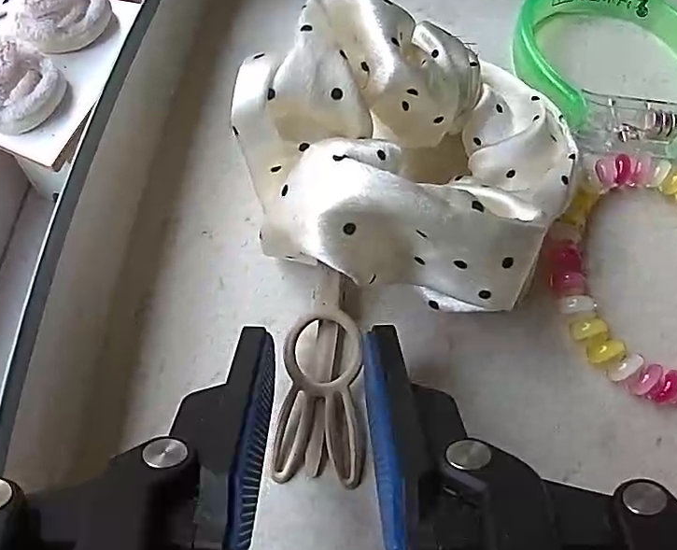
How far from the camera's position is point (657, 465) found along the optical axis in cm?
12.8

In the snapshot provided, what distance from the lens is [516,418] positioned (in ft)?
0.444

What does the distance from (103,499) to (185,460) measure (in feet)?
0.046

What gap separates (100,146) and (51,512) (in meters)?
0.100

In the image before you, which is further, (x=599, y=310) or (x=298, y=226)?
(x=599, y=310)

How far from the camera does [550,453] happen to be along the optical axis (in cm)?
13.1

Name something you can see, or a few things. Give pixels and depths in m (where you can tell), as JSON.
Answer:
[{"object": "green bangle", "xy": [618, 63]}, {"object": "beige hair clip", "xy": [319, 421], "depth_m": 0.136}, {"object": "white tray", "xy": [166, 231], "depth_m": 0.162}, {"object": "cream polka-dot scrunchie", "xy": [398, 156], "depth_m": 0.115}, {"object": "pink-and-yellow bead bracelet", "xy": [655, 281]}]

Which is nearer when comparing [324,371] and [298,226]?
[298,226]

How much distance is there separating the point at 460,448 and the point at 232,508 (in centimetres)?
3.5

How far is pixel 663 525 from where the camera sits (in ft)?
0.213

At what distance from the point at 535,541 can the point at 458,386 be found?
7.4 centimetres

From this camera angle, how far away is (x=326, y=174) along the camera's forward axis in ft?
0.350

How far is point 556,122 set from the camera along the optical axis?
146mm

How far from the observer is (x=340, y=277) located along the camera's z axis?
0.485ft

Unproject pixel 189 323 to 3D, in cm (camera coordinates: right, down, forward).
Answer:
(-4.0, 1.4, 15.1)

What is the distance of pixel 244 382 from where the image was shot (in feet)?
0.338

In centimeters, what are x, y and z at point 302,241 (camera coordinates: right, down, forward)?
(-0.7, -0.6, 11.2)

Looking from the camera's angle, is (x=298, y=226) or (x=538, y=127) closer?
(x=298, y=226)
